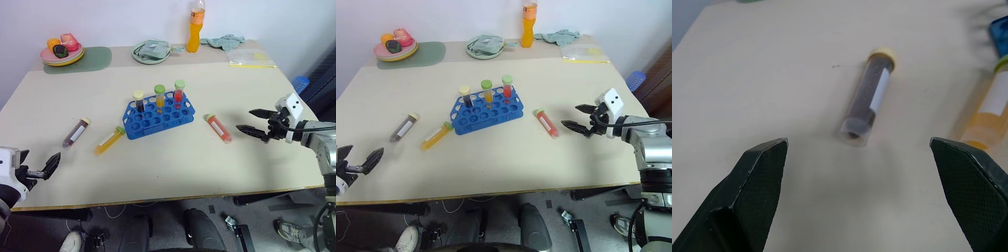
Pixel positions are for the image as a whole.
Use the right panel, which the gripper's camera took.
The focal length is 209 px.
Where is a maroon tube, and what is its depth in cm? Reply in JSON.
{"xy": [866, 97], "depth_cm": 20.0}
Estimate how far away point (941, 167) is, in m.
0.09
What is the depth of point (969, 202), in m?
0.07
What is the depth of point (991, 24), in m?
0.24
